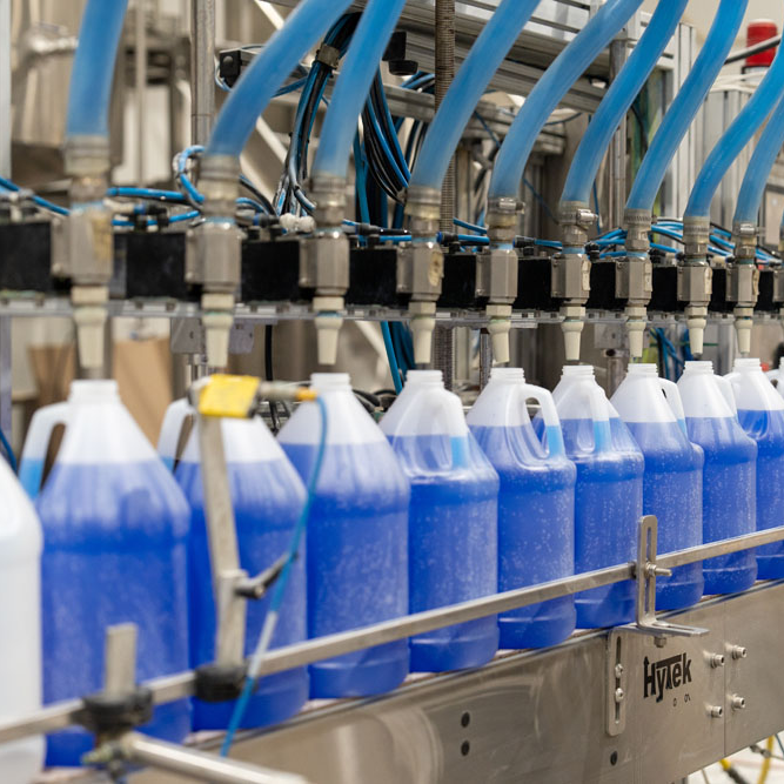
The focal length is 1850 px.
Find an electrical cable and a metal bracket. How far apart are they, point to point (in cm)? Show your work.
Electrical cable: at (276, 588), depth: about 152.1 cm
Metal bracket: at (650, 589), depth: about 189.5 cm
Difference in the image plane: about 35.2 cm
Depth difference = 189.5 - 152.1 = 37.4 cm
Straight-line distance = sqrt(difference in the image plane^2 + depth difference^2) = sqrt(35.2^2 + 37.4^2) = 51.4 cm
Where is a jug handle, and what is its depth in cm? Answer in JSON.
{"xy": [44, 433], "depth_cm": 148.0}
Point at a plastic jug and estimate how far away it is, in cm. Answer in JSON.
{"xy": [108, 557], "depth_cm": 141.9}
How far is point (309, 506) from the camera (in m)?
1.54
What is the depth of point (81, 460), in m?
1.43
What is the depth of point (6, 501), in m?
1.36
